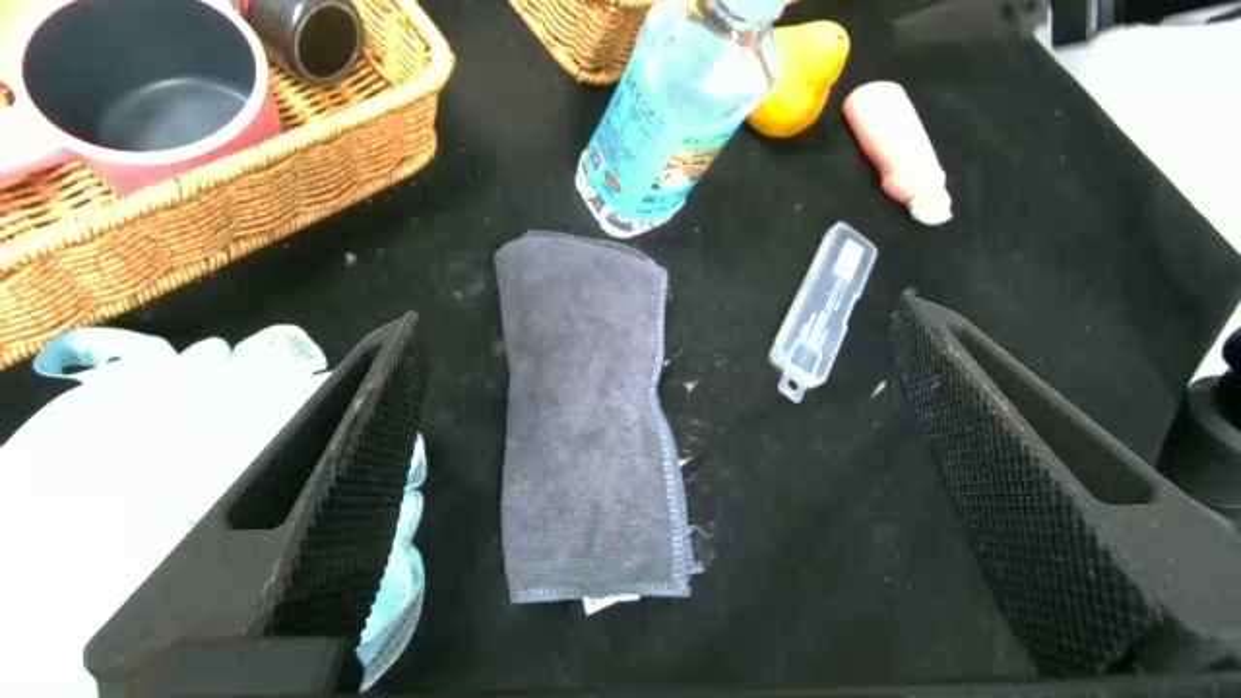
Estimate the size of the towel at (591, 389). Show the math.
True size ≈ 17.5 cm
Edge pixels: (584, 236), (601, 599)
Apparent size = √((601 - 584)² + (599 - 236)²) = 363 px
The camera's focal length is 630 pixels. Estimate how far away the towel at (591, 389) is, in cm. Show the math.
Distance = focal length · true size / apparent size = 630 · 17.5 / 363 = 30.4 cm
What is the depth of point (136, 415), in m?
0.190
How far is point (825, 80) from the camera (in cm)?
42.7
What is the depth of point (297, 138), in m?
0.262
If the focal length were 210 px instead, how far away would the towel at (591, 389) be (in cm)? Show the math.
Distance = focal length · true size / apparent size = 210 · 17.5 / 363 = 10.1 cm
